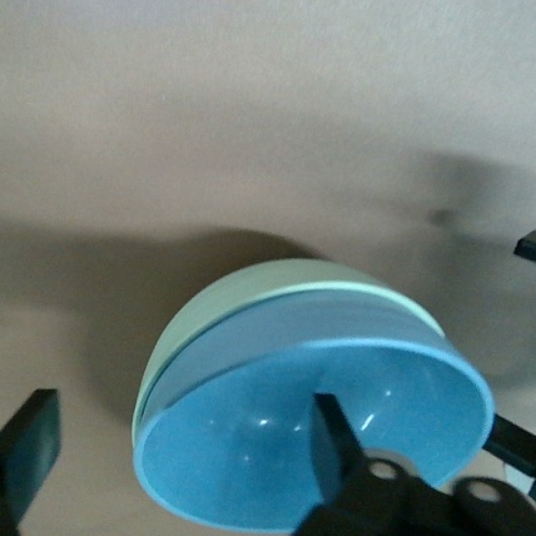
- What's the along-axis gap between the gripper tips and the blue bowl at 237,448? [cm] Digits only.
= 5.4
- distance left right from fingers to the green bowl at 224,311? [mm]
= right by 13
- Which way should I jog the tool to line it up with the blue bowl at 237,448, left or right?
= right
